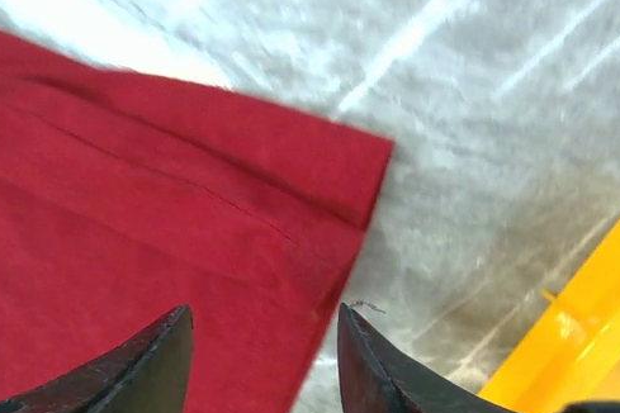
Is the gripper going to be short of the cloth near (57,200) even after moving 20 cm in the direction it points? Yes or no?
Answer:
No.
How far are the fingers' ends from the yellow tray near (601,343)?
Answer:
Something like 10.8 cm.
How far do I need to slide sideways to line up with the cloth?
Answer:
Estimate: 9.1 cm to the left.
